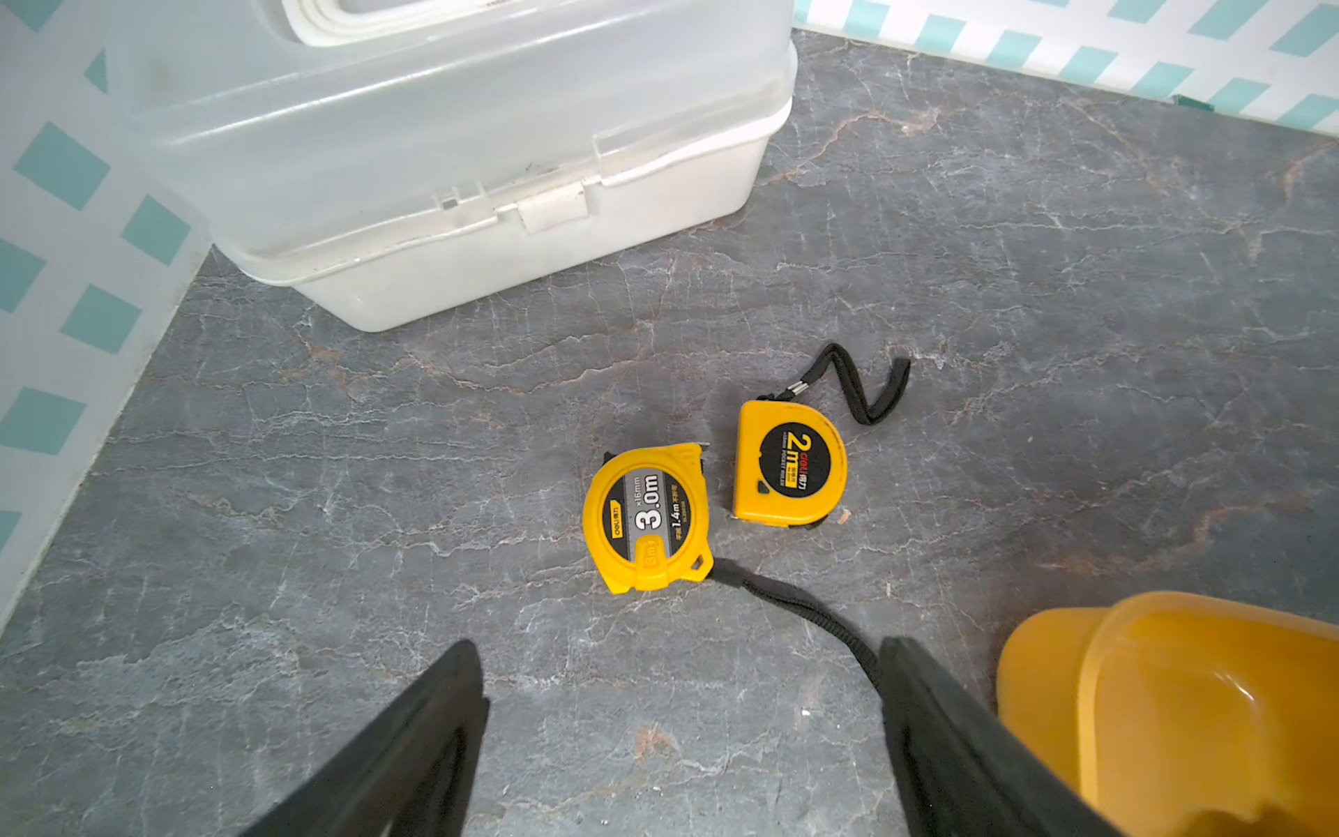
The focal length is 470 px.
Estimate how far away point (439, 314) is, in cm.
26.8
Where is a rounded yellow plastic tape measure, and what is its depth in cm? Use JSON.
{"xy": [648, 515], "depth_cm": 21.1}
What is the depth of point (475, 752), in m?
0.10
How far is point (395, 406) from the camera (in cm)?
25.1
